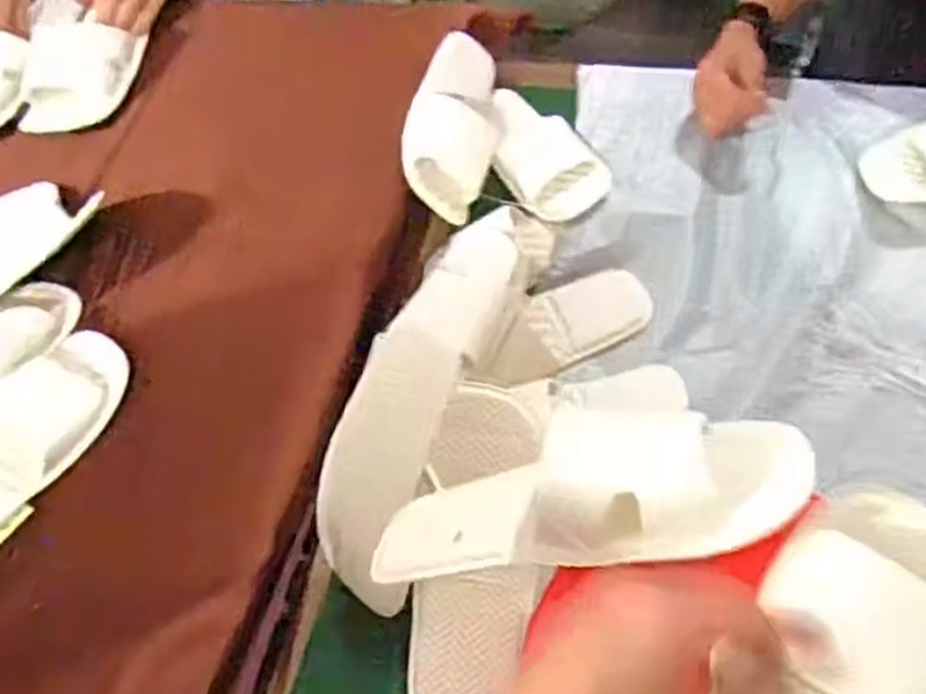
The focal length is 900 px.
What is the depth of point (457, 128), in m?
0.985
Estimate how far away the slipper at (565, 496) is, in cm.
53.8
